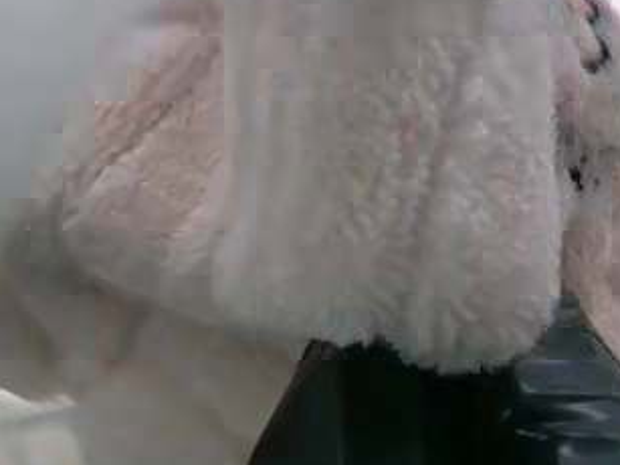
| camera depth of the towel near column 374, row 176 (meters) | 0.062 |
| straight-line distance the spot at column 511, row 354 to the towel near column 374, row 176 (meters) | 0.017 |
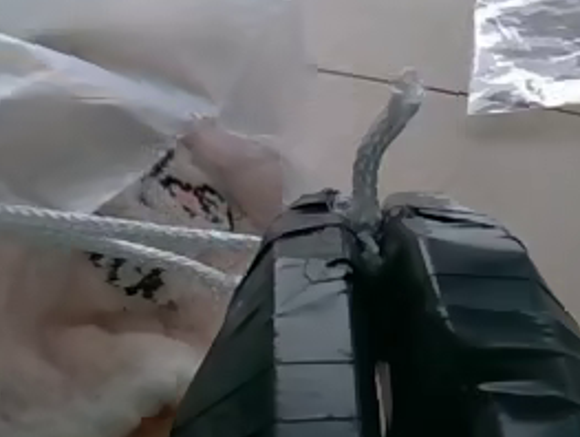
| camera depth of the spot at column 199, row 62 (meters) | 0.164 |
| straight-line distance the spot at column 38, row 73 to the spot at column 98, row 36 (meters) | 0.022 |
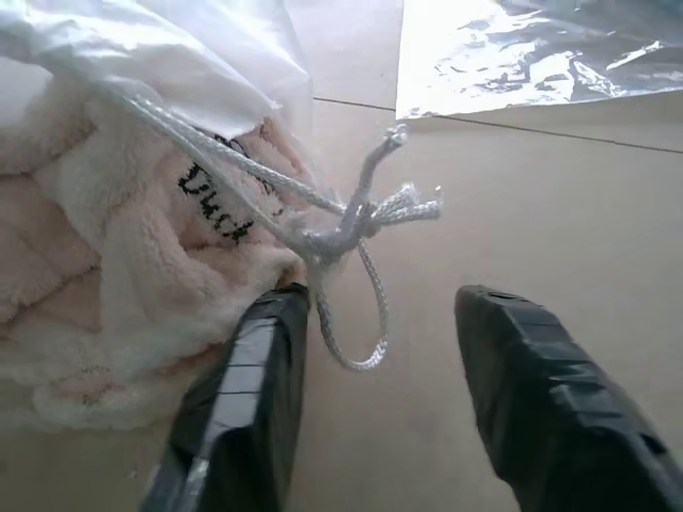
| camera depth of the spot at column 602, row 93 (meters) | 0.189 |
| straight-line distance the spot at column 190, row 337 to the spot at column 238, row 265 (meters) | 0.022 |
